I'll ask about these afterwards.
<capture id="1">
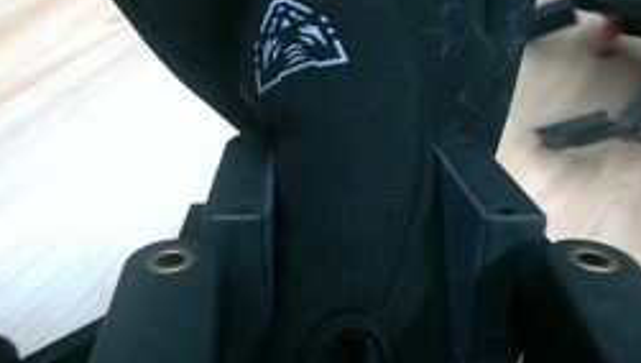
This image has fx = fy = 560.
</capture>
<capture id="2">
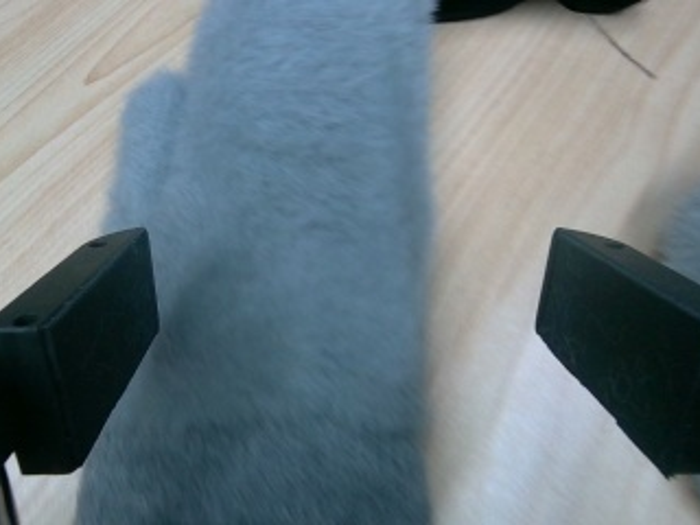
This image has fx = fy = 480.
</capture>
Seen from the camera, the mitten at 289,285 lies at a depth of 13.5 centimeters.
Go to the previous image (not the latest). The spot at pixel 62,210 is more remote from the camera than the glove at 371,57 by 18.8 centimeters.
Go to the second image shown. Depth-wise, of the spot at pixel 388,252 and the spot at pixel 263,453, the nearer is the spot at pixel 263,453.
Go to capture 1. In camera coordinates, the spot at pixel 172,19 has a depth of 11.0 centimeters.
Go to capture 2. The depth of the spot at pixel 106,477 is 11.0 centimeters.
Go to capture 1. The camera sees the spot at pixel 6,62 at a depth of 31.6 centimeters.
